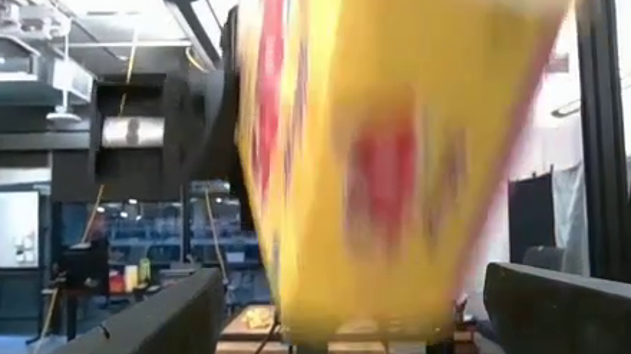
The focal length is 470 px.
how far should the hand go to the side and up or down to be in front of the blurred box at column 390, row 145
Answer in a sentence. In the wrist camera view, aligning the jaws with the blurred box at column 390, row 145 takes a move of 0.4 centimeters to the right and 3.7 centimeters up.
